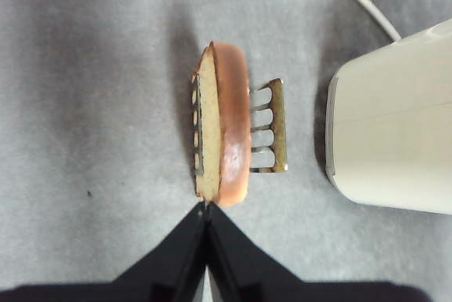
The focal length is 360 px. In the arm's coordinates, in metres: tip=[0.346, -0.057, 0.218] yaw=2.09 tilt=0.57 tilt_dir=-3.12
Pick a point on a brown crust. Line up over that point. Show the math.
Brown crust: at (232, 77)
Going straight down, the gripper lands at: (140, 204)
Error right in the image ~ 0.034 m
Error up in the image ~ 0.075 m
Image right, in the arm's axes = (cos(yaw), sin(yaw)) = (cos(2.09), sin(2.09)) = (-0.496, 0.868)
Image up, in the arm's axes = (-sin(yaw), cos(yaw)) = (-0.868, -0.496)
Move = error right * image right + error up * image up = 0.034 * (-0.496, 0.868) + 0.075 * (-0.868, -0.496) = (-0.082, -0.008) m
Goal = tip + move = (0.346, -0.057) + (-0.082, -0.008) = (0.264, -0.065) m
Length of the move = sqrt((-0.082)**2 + (-0.008)**2) = 0.082 m
Lined up already (within 0.02 m)? 0.082 >= 0.02, so no
